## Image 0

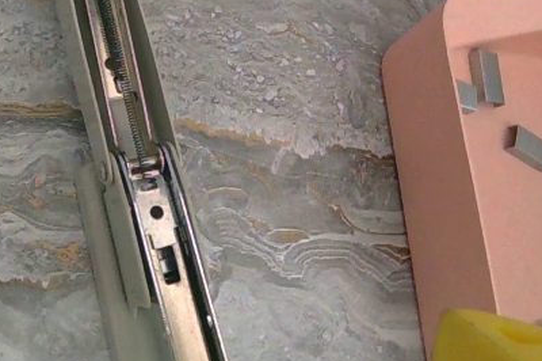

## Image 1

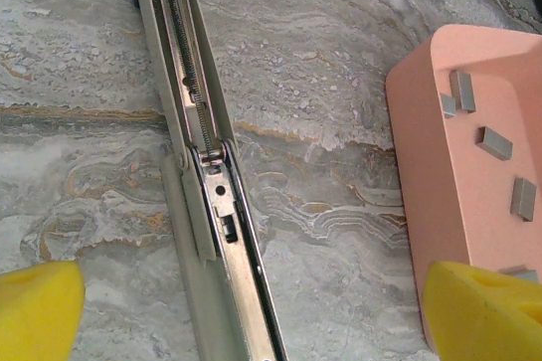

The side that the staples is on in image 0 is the right.
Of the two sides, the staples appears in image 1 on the right.
